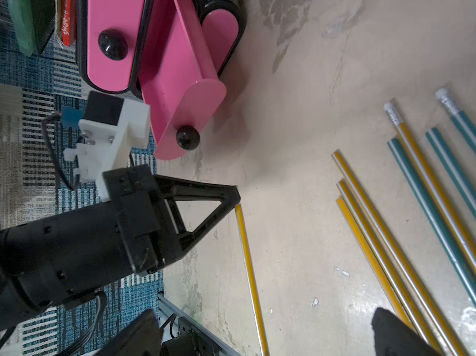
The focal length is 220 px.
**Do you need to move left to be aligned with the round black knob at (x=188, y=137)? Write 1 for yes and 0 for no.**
1

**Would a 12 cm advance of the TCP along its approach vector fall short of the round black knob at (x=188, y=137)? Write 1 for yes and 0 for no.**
1

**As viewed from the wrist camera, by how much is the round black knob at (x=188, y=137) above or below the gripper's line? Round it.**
2 cm up

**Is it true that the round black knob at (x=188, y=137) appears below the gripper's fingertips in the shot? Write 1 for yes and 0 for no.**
0

